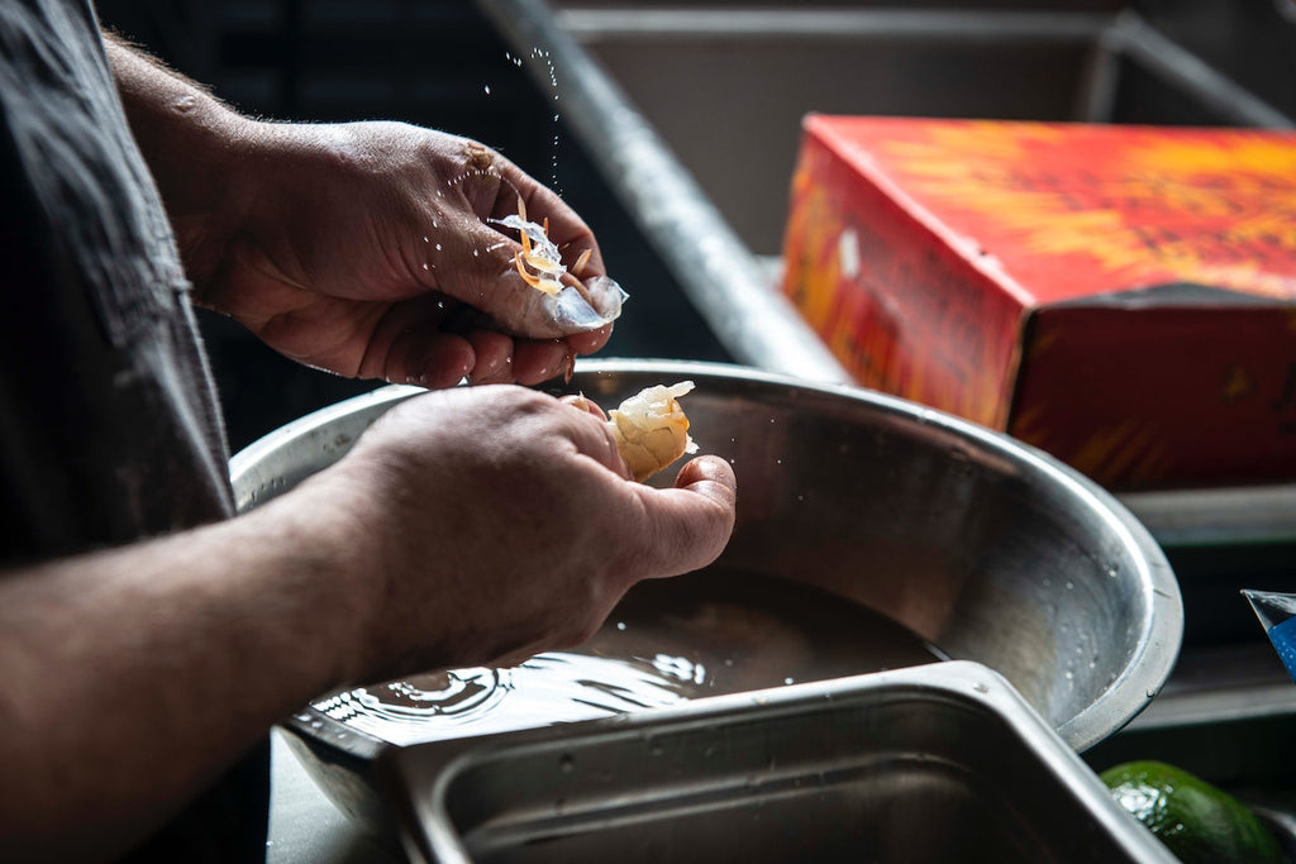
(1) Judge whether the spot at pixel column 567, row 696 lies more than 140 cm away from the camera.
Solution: no
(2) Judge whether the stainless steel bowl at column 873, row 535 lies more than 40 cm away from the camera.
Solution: yes
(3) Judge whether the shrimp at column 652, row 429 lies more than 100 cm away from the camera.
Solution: no
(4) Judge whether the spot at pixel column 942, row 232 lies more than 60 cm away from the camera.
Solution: yes
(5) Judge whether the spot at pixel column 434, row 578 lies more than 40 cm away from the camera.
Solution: yes
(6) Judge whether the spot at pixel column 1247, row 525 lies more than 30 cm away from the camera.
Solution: yes
